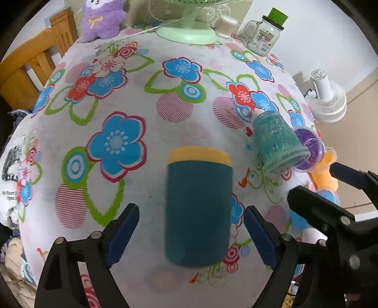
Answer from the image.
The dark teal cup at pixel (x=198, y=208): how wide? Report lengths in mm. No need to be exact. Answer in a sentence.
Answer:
The dark teal cup at pixel (x=198, y=208) is roughly 61 mm across.
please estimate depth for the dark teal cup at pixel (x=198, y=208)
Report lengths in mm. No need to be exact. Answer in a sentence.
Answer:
The depth of the dark teal cup at pixel (x=198, y=208) is 111 mm.
